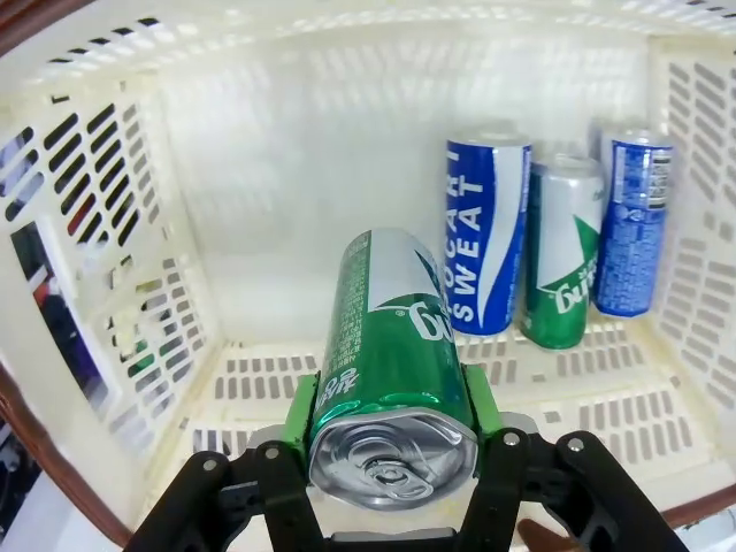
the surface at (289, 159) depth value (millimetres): 274
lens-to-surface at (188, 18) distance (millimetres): 123
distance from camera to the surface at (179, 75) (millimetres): 244
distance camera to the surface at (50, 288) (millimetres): 159
